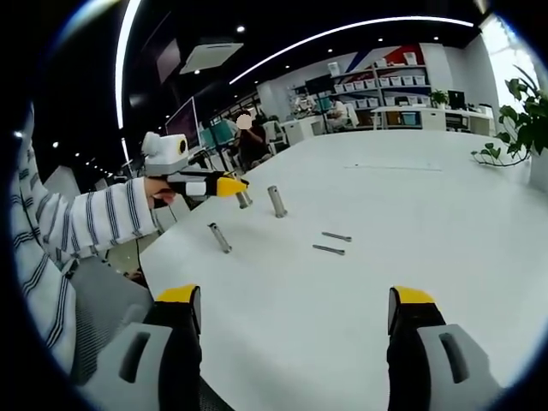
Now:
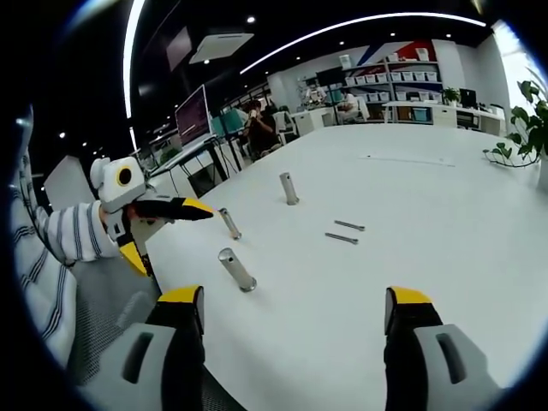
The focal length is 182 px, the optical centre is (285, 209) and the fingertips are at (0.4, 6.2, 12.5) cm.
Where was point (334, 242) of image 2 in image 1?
[322, 253]
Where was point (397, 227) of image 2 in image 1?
[385, 235]
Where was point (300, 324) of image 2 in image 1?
[291, 332]
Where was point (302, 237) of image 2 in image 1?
[290, 249]
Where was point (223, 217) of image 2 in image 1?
[213, 232]
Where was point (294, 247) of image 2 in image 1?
[282, 260]
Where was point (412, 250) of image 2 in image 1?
[399, 258]
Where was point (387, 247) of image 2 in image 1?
[374, 256]
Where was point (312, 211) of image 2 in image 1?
[301, 223]
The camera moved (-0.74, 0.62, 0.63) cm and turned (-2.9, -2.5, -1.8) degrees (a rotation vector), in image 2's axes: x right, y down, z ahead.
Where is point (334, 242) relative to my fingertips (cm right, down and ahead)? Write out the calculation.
In image 1: (322, 253)
Lens distortion: small
Without the rotation = (322, 253) rotated by (2.9, 2.5, 1.8) degrees = (329, 245)
Disparity in x = 329 − 334 = -5 px, too small to triangulate
Depth by eye ≈ 24.9 cm
Right of the camera ≈ 6.9 cm
Down from the camera ≈ 4.7 cm
Offset = (right, down, depth) − fingertips = (6.9, 4.7, 24.9) − (0.4, 6.2, 12.5) = (6.5, -1.5, 12.4) cm
Between the fingers? no
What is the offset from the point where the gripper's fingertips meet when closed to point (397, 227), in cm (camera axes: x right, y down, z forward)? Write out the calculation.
In image 1: (385, 235)
Lens distortion: too large to triangulate
Depth by eye ≈ 23.0 cm
Right of the camera ≈ 16.4 cm
Down from the camera ≈ 2.6 cm
Offset = (right, down, depth) − fingertips = (16.4, 2.6, 23.0) − (0.4, 6.2, 12.5) = (16.0, -3.6, 10.5) cm
Between the fingers? no
